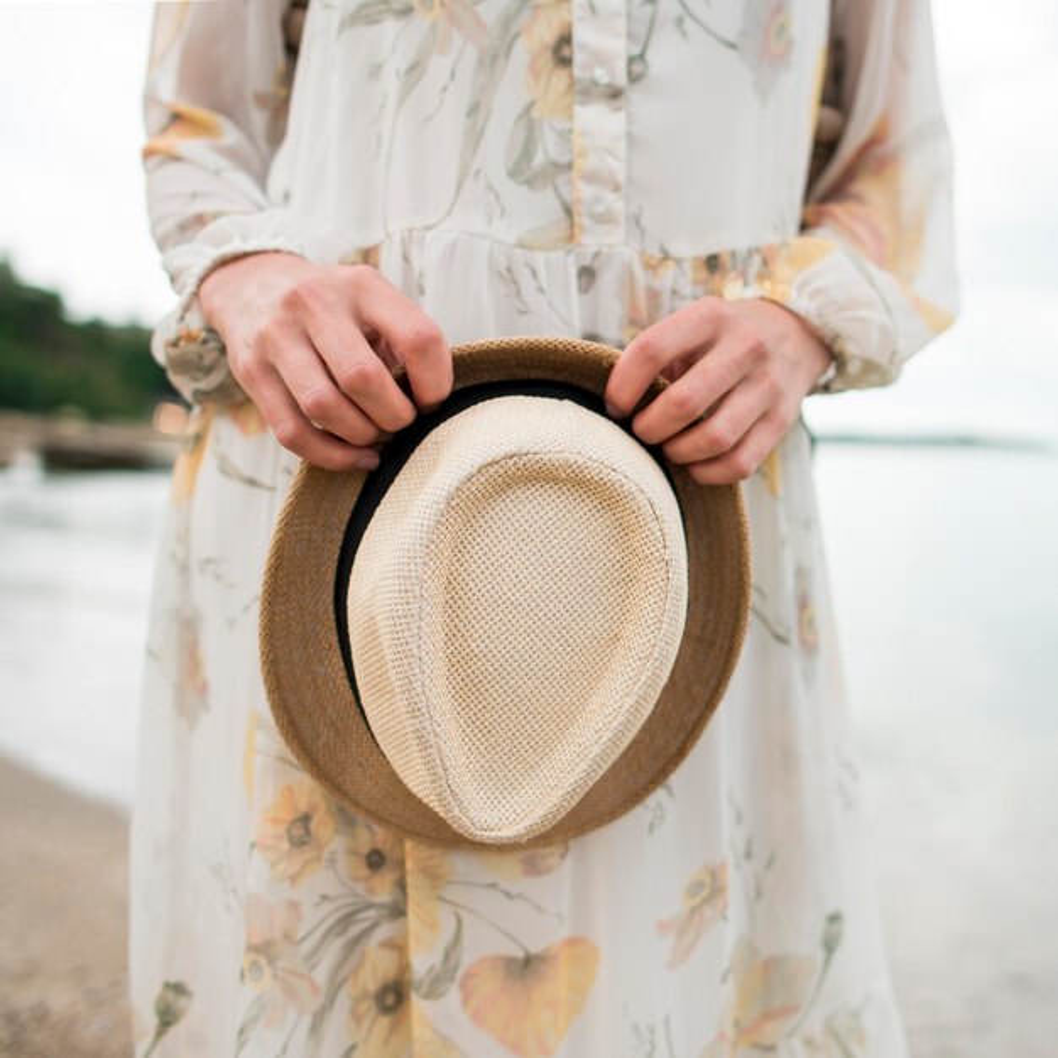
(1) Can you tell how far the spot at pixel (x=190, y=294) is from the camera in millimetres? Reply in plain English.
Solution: Maybe 794 millimetres.
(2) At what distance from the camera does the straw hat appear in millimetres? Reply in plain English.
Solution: I'd say 688 millimetres.
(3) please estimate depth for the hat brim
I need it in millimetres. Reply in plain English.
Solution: About 737 millimetres.
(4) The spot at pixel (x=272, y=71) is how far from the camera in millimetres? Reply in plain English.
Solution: Close to 884 millimetres.
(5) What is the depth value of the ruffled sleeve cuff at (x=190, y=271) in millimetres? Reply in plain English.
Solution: That's 797 millimetres.
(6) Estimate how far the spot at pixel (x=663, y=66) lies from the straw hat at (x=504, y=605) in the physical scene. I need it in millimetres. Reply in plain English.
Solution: It comes to 307 millimetres.
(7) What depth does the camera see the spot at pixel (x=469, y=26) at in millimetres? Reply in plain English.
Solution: It's about 778 millimetres away.
